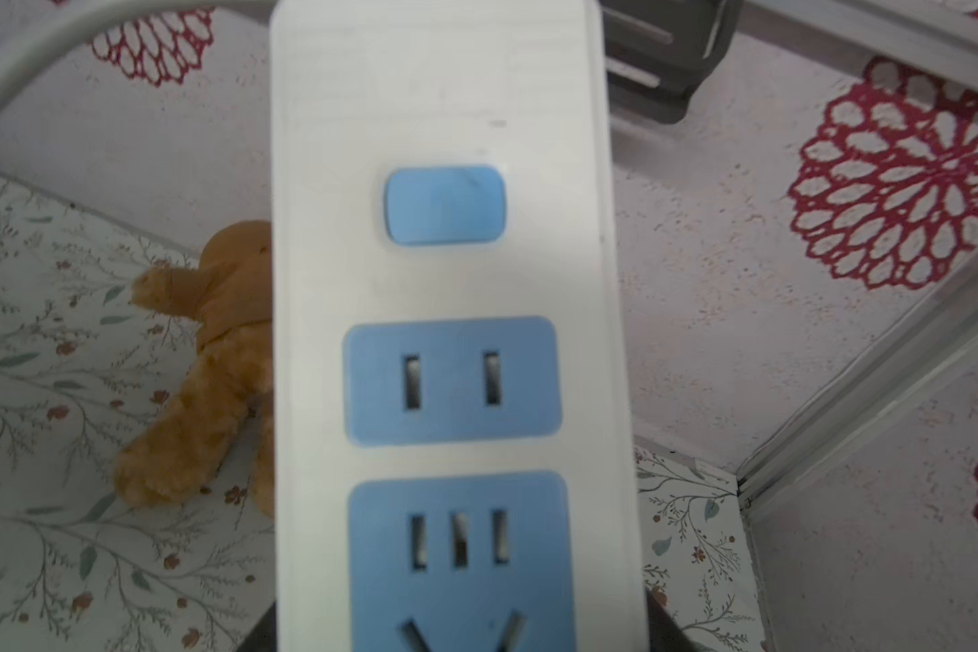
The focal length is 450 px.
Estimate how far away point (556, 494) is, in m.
0.07
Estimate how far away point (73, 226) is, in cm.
56.2
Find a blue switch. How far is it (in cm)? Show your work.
Position in the image: (444, 204)
Opposite edges: (385, 208), (505, 202)
Size in pixels = √((505 − 385)² + (208 − 202)²) = 120 px
Physical size ≈ 2.1 cm
Depth = focal length × physical size / size in pixels = 450 × 2.1 / 120 = 7.9 cm
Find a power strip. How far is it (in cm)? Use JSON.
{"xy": [485, 373], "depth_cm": 7.6}
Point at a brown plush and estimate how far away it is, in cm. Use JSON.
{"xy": [219, 294], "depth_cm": 41.4}
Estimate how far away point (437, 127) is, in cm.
7.9
